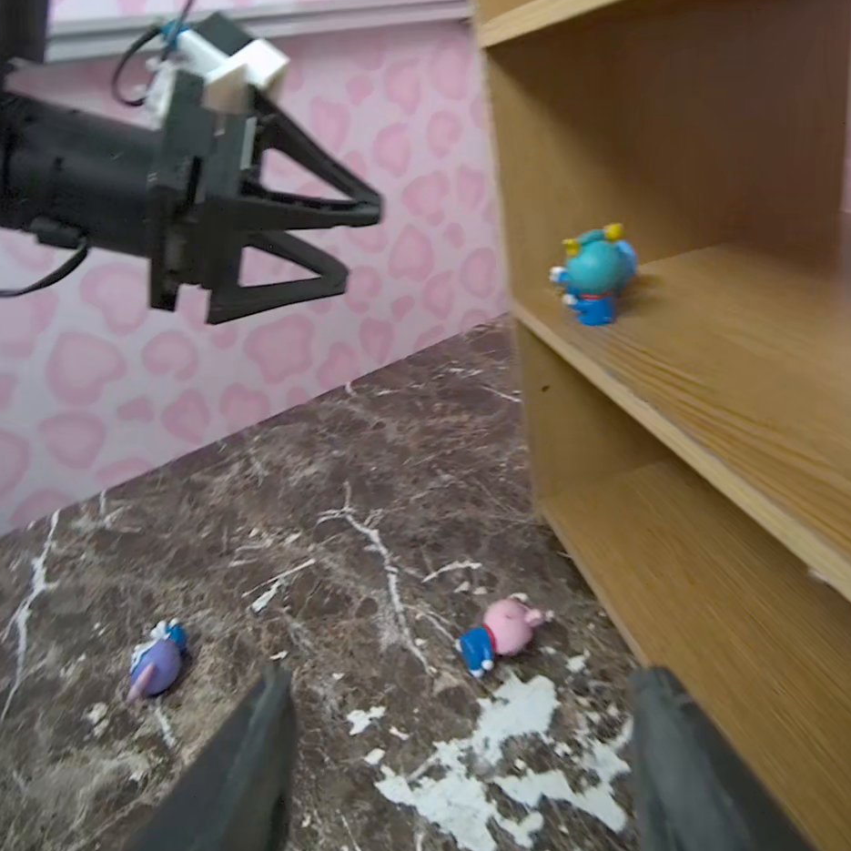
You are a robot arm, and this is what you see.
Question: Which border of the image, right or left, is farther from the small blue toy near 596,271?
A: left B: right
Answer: A

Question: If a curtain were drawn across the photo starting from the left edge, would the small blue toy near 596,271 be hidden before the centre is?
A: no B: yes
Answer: A

